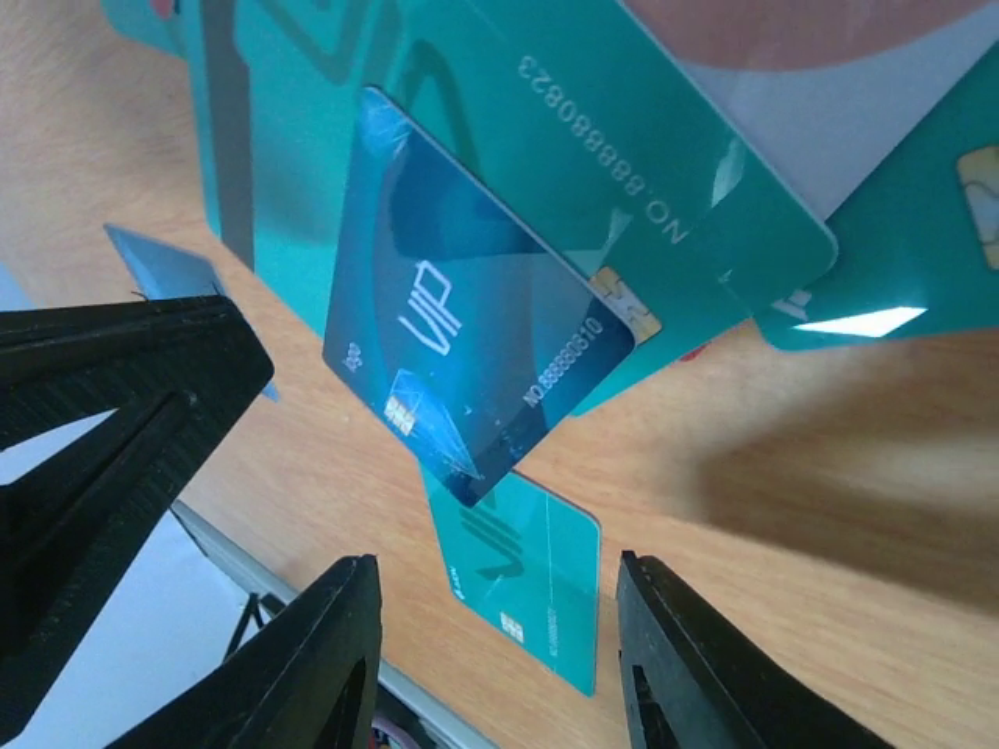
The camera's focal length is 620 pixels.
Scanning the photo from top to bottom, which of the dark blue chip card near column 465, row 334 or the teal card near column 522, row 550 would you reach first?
the dark blue chip card
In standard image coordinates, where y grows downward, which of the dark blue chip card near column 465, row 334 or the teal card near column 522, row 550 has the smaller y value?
the dark blue chip card
